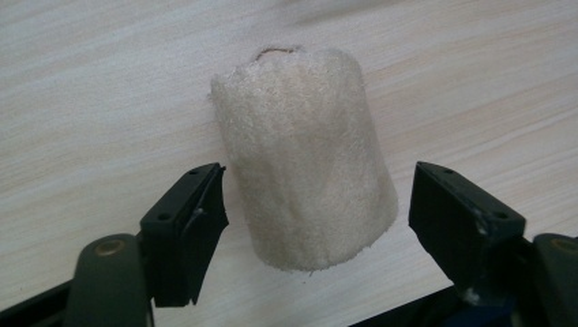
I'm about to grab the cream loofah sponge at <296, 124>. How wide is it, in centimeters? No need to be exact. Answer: roughly 5 cm
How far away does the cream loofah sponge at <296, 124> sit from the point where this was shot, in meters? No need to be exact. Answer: roughly 0.10 m
